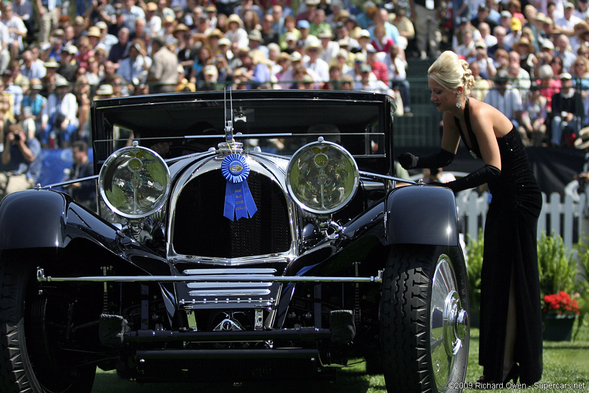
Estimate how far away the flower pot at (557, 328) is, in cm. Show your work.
Opposite edges: (542, 328), (572, 328)
Real size ≈ 24.2 cm
Apparent size = 572 − 542 = 30 px
Focal length ≈ 1390 px
Distance from the camera = focal length × real size ÷ apparent size = 1390 × 24.2 ÷ 30 = 1121.3 cm
